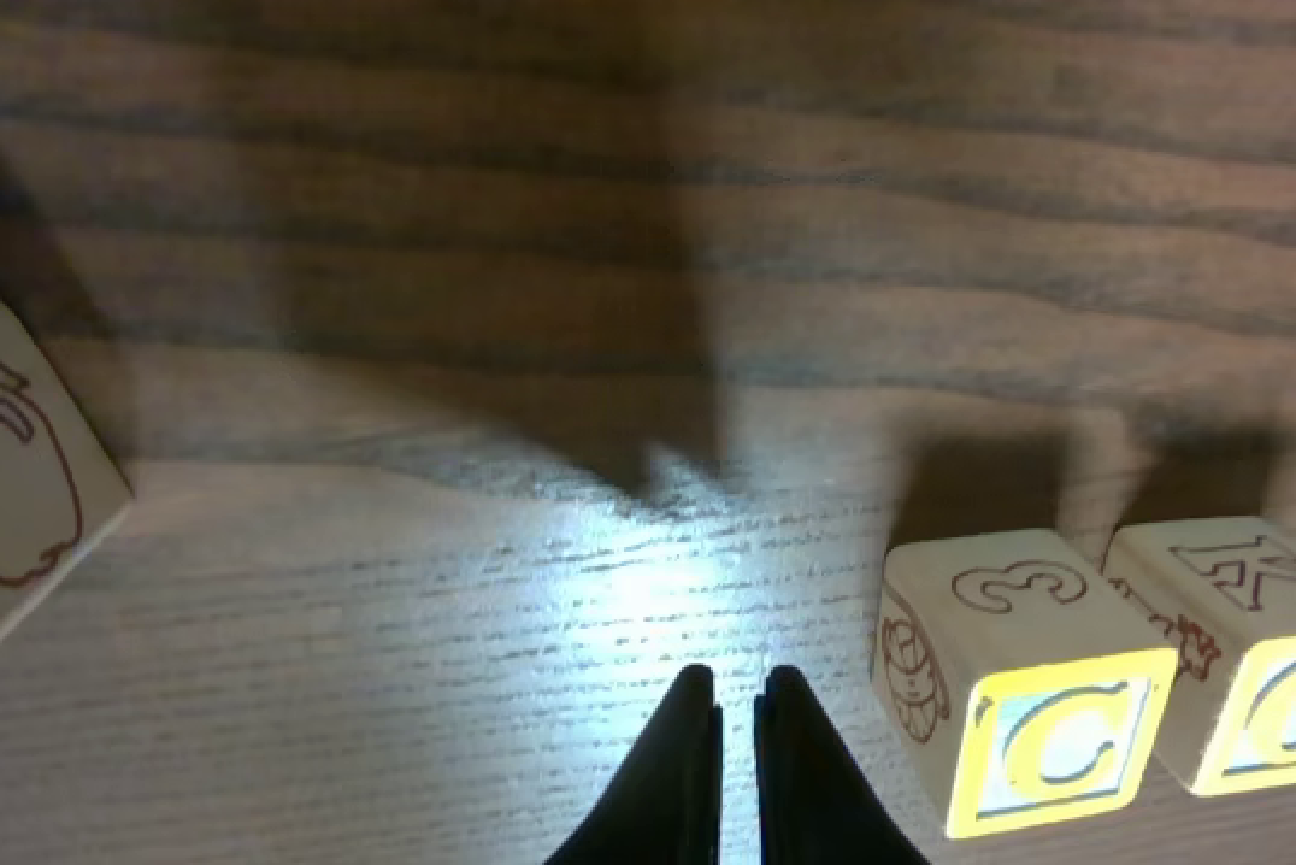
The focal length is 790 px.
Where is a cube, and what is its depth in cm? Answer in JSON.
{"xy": [1024, 671], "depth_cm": 9.8}
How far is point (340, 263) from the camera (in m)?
0.09
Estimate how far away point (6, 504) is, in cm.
7.7
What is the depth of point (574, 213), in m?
0.09
